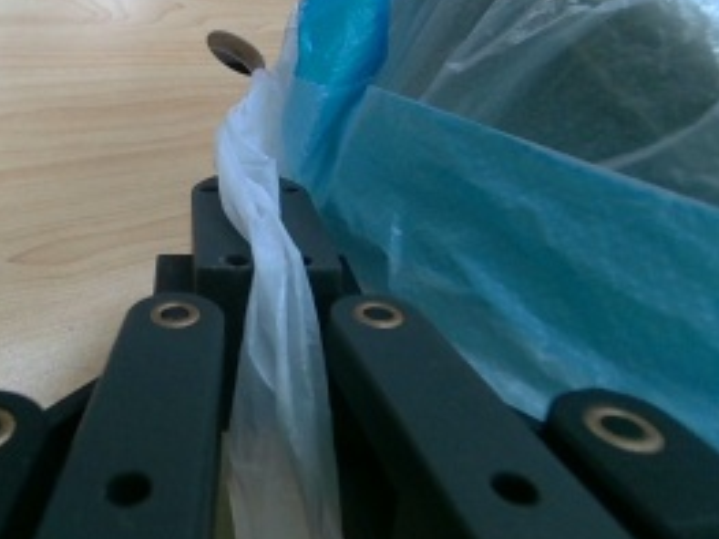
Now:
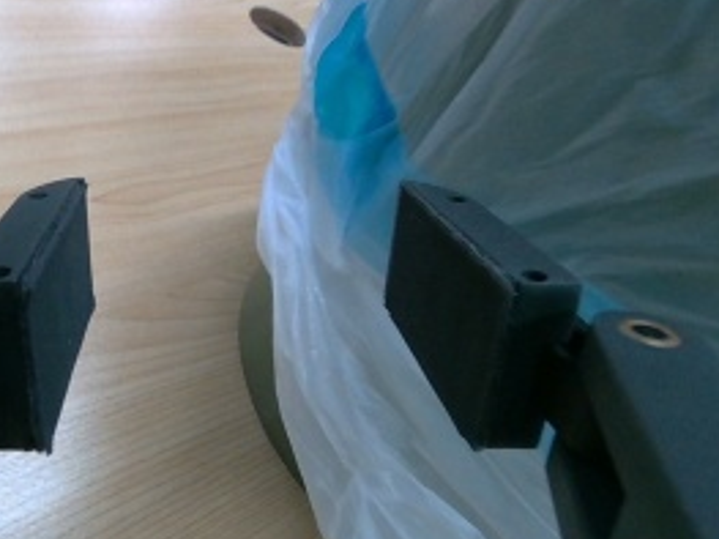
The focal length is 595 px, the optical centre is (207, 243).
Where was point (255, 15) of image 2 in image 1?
[213, 40]
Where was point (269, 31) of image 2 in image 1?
[226, 56]
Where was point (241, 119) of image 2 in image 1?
[185, 160]
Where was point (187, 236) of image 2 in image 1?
[111, 299]
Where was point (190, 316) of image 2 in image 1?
hidden
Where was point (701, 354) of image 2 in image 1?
on the gripper
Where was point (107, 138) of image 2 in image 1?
[35, 186]
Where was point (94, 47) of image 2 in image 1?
[31, 80]
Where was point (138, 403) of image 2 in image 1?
hidden
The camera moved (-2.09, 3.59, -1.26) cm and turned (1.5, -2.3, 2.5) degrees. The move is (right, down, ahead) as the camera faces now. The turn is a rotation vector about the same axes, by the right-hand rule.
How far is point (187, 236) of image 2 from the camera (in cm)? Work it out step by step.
In image 1: (111, 299)
Lens distortion: small
Without the rotation = (111, 299) rotated by (-1.5, 2.3, -2.5) degrees = (138, 318)
Shift in y = 318 - 236 = 82 px
Pixels from centre = 318 - 243 = 75 px
Depth = (focal length · move down - pixels from centre · move ahead) / shift = (595 · 3.59 - 75 · (-1.26)) / 82 = (2136.05 - (-94.5)) / 82 = 2230.55 / 82 = 27.2 cm
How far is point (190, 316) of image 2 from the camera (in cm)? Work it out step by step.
In image 1: hidden, so can't triangulate
Depth by eye ≈ 24.4 cm
